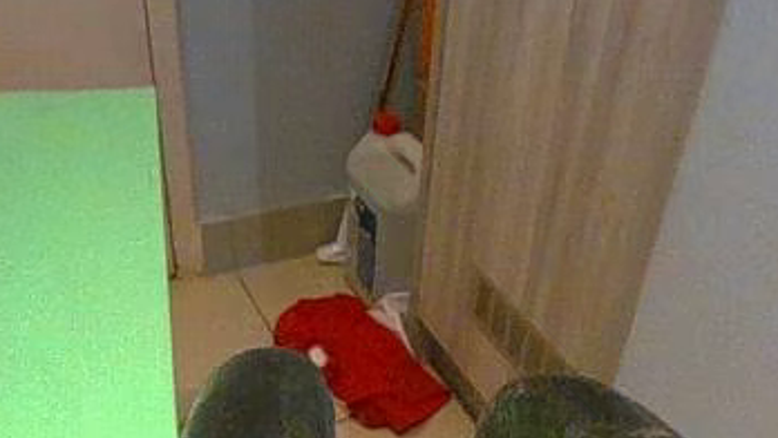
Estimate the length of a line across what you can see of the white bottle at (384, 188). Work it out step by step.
Actual span ≈ 23.7 cm
Opposite edges: (384, 112), (384, 296)
Span in pixels = 296 − 112 = 184 px
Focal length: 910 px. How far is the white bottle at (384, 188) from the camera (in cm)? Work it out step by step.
Distance = focal length × actual span / span in pixels = 910 × 23.7 / 184 = 117.2 cm
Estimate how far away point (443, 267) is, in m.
1.049
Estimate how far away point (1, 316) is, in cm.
41.1
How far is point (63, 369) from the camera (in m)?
0.382
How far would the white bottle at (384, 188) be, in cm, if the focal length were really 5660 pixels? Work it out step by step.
Distance = focal length × actual span / span in pixels = 5660 × 23.7 / 184 = 729.0 cm
